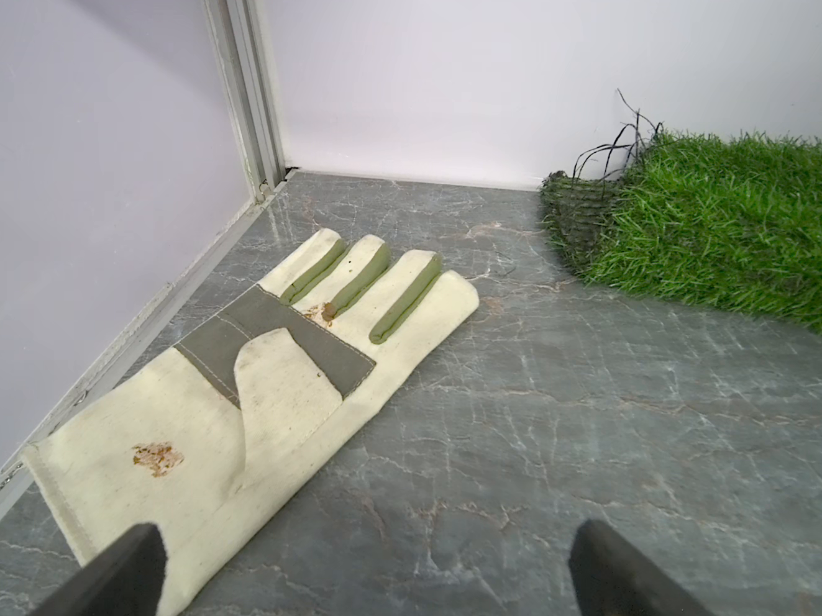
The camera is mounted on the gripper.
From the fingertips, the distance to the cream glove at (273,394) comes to 0.149 m.
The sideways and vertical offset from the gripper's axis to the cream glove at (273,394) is 0.048 m left and 0.058 m down.
